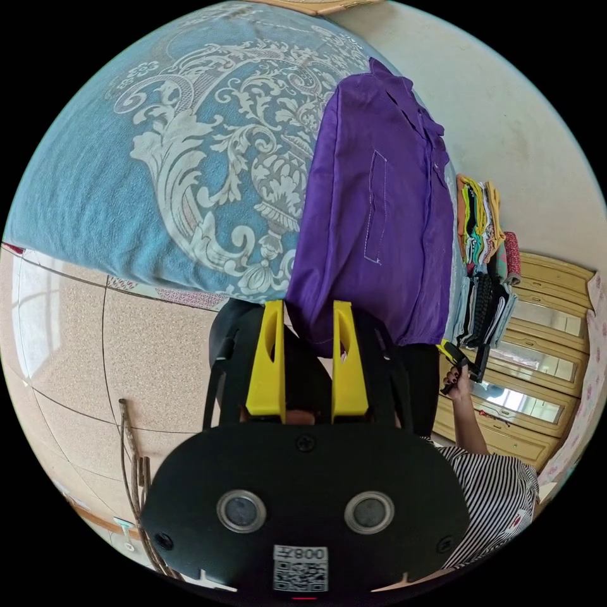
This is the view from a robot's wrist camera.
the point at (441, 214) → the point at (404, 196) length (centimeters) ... 32
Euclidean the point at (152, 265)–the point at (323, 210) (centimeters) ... 16
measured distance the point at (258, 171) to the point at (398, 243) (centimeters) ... 24
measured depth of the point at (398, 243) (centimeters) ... 26
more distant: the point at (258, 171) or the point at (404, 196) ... point at (404, 196)
